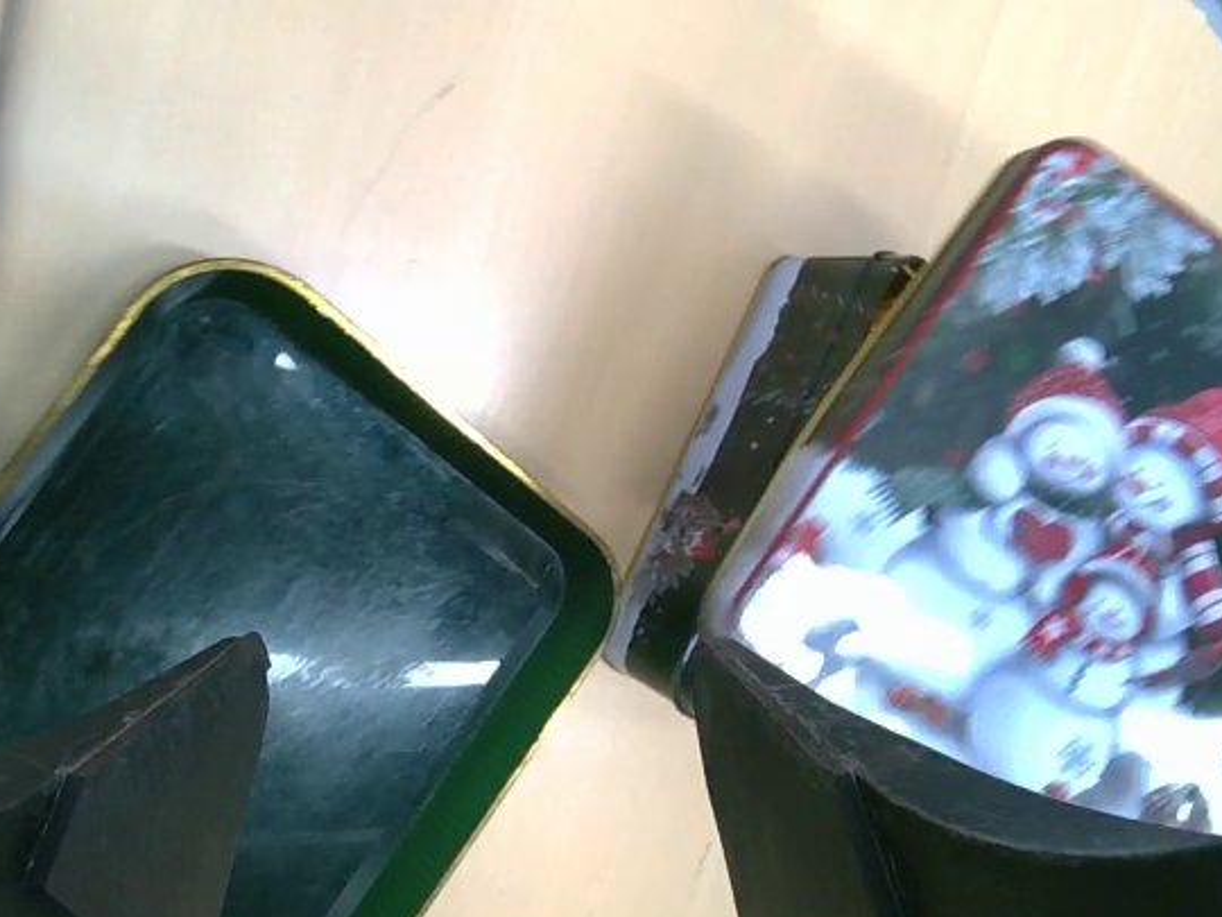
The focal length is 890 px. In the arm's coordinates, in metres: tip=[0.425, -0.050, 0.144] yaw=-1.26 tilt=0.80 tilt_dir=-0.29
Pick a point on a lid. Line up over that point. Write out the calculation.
Lid: pixel (238, 474)
Where the gripper would land: (273, 517)
Gap right in the picture ≈ -0.009 m
Gap up in the picture ≈ 0.013 m
Picture right, in the arm's axes = (cos(yaw), sin(yaw)) = (cos(-1.26), sin(-1.26)) = (0.306, -0.952)
Picture up, in the arm's axes = (-sin(yaw), cos(yaw)) = (0.952, 0.306)
Move = gap right × picture right + gap up × picture up = -0.009 × (0.306, -0.952) + 0.013 × (0.952, 0.306) = (0.010, 0.013) m
Goal = tip + move = (0.425, -0.050) + (0.010, 0.013) = (0.435, -0.037) m
Length of the move = √(0.010² + 0.013²) = 0.016 m
Lined up to begin with (within 0.02 m)? 0.016 < 0.02, so yes
